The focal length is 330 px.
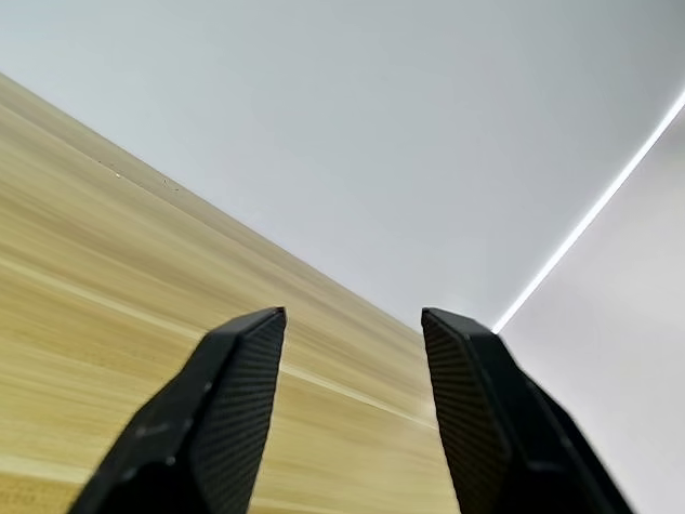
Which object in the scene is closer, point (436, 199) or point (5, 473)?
point (5, 473)

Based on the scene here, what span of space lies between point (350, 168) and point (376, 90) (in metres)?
0.139

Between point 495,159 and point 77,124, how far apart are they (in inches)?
29.95

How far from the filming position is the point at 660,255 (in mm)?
747

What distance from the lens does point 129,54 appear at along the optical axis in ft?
1.616

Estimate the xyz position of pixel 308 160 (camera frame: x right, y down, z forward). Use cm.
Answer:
(-6.2, -17.8, 62.5)

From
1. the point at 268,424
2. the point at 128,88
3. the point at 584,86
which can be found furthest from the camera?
the point at 584,86

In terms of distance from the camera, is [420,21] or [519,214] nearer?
[420,21]

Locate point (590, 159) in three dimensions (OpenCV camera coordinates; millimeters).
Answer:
(610, -239, 815)

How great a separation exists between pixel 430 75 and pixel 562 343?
0.701 m

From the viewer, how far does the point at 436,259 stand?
0.796m

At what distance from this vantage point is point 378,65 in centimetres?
59.2

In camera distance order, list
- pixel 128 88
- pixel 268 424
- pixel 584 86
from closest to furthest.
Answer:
pixel 268 424 < pixel 128 88 < pixel 584 86

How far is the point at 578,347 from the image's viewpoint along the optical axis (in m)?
0.777

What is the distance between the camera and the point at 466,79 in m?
0.647

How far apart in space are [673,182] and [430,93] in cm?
67.4

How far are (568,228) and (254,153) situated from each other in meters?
0.822

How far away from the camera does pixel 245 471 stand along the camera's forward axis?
68 millimetres

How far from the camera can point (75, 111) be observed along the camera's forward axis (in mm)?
504

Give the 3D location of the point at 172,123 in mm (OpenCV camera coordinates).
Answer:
(-270, -210, 543)

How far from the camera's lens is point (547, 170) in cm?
79.0

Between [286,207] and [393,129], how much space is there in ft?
0.834
